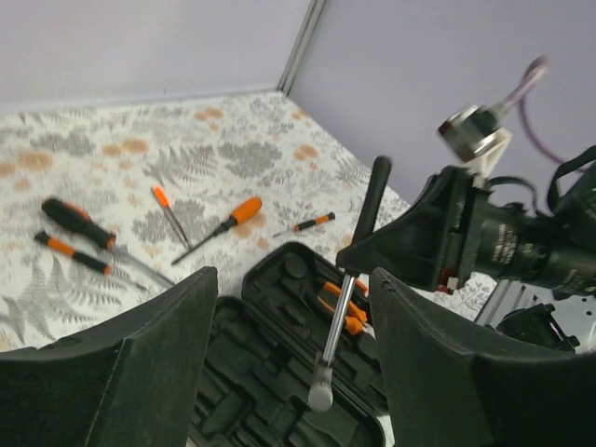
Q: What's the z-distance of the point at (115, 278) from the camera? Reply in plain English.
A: Roughly 43.7 cm from the viewpoint.
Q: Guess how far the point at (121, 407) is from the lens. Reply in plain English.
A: 6.9 cm from the camera.
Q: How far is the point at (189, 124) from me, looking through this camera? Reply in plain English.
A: 70.7 cm or so.
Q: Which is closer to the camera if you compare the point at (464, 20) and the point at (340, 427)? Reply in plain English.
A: the point at (340, 427)
